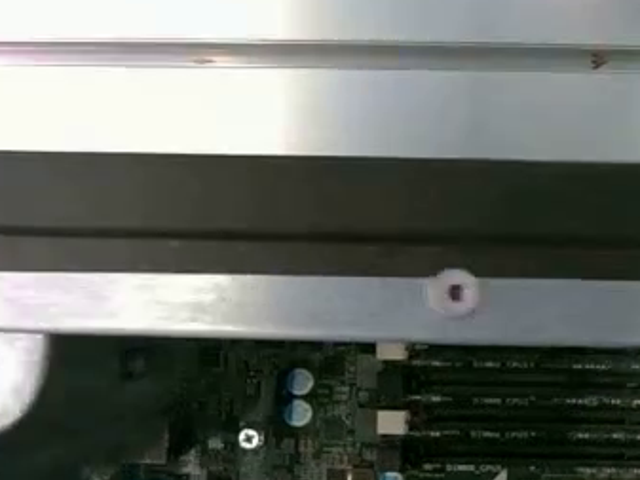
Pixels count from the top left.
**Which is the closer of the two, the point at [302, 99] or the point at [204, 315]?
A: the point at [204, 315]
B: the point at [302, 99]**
A

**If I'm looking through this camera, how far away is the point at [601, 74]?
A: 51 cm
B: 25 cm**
B

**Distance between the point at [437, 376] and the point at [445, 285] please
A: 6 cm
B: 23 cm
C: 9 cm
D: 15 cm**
D

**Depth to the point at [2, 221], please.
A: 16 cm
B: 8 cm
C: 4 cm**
B

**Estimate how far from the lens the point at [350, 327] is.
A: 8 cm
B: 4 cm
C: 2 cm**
A

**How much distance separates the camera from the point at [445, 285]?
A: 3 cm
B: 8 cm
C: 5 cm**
B

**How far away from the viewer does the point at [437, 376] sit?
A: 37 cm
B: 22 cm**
B

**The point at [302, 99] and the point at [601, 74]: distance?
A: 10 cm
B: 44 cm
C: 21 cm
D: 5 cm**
A

